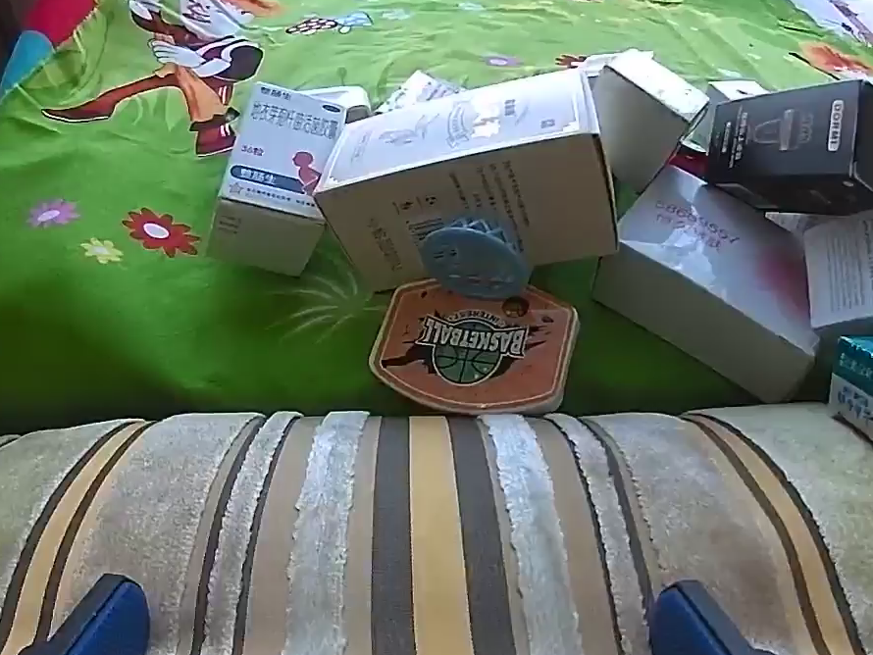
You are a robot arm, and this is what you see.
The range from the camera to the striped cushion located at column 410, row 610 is 11.0 centimetres.
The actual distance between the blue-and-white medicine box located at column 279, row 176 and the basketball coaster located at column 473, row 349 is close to 9.4 centimetres.
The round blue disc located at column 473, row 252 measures 3.6 centimetres across.
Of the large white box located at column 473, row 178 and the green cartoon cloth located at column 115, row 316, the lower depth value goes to the large white box.
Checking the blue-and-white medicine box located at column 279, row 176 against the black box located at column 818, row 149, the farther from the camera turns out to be the blue-and-white medicine box.
